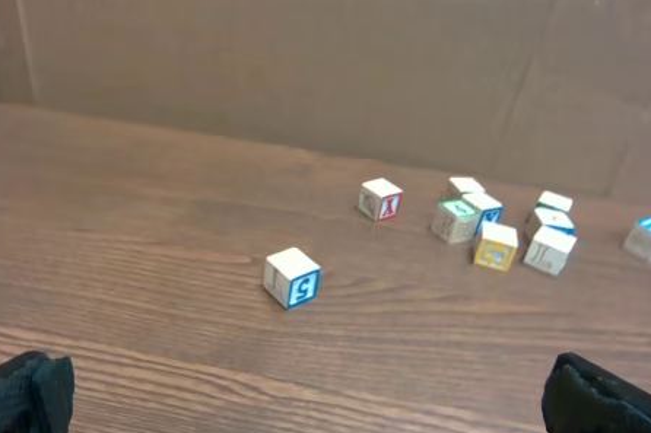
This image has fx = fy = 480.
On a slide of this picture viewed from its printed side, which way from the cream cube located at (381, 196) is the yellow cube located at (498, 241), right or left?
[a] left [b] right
b
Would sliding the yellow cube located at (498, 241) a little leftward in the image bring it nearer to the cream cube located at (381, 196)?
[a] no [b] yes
b
